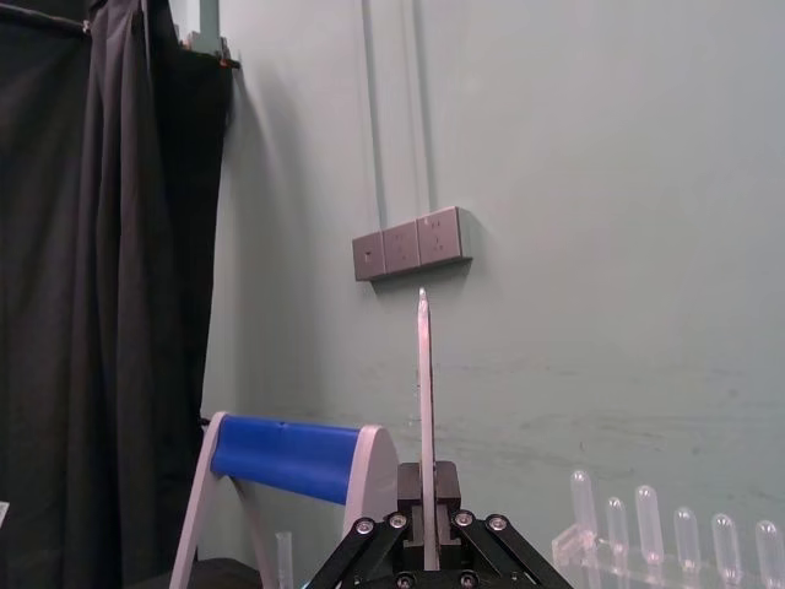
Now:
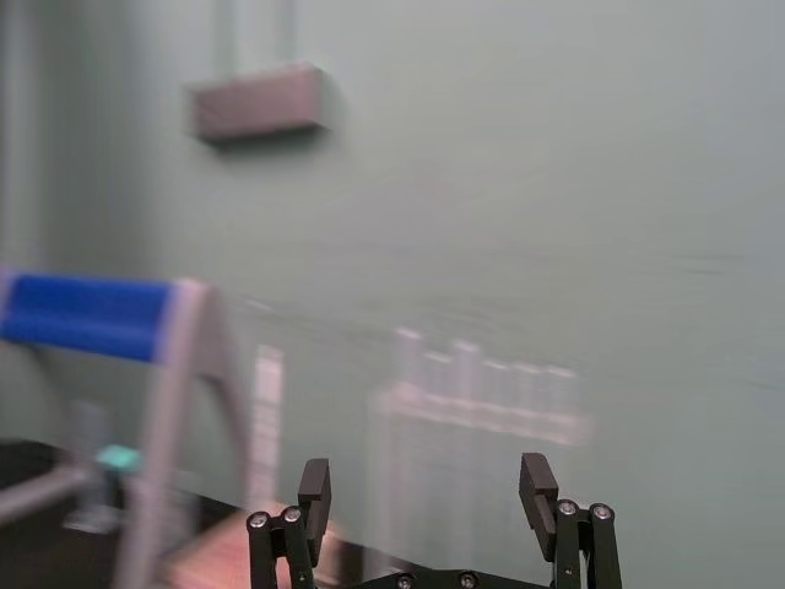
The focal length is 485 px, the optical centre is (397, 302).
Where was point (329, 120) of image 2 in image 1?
[476, 254]
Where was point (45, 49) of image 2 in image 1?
[243, 222]
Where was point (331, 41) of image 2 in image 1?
[469, 183]
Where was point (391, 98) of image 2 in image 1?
[530, 226]
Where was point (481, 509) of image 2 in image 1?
out of view
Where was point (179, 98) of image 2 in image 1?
[342, 246]
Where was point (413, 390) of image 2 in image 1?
[590, 536]
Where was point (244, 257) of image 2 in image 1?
[403, 381]
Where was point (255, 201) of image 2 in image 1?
[410, 329]
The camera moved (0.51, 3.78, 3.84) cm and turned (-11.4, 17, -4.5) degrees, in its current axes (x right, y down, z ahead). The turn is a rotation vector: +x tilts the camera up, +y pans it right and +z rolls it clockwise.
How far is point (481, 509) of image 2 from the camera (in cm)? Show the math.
Same point in image 1: out of view, so can't triangulate
Depth by eye ≈ 68.6 cm
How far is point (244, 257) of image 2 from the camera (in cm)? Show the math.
Same point in image 1: (403, 381)
Lens distortion: small
Without the rotation = (403, 381) rotated by (11.4, -17, 4.5) degrees = (253, 279)
Disparity in y = 279 - 257 = 22 px
Pixels from centre = 279 - 302 = -23 px
Depth = (focal length × move down - pixels from centre × move ahead) / disparity = (485 × 3.78 - (-23) × 3.84) / 22 = (1833.3 - (-88.32)) / 22 = 1921.62 / 22 = 87.3 cm
